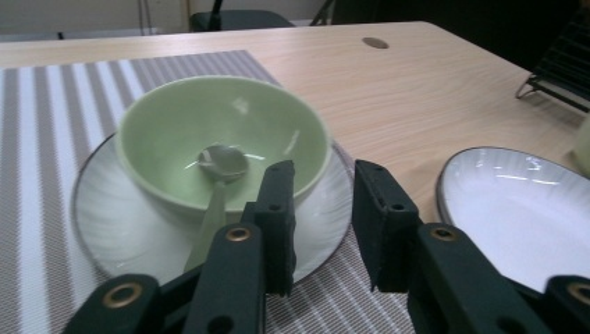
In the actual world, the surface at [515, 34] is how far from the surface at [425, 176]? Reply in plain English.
The distance separating the surface at [515, 34] and the surface at [425, 176] is roughly 112.4cm.
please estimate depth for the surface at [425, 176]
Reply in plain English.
The distance between the lens and the surface at [425, 176] is 29.4cm.
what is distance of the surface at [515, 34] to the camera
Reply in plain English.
The camera depth at the surface at [515, 34] is 106.7cm.
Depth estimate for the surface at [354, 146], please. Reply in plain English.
The surface at [354, 146] sits 30.8cm from the camera.
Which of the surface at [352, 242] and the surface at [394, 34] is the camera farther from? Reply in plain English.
Of the surface at [352, 242] and the surface at [394, 34], the more distant from the viewpoint is the surface at [394, 34].
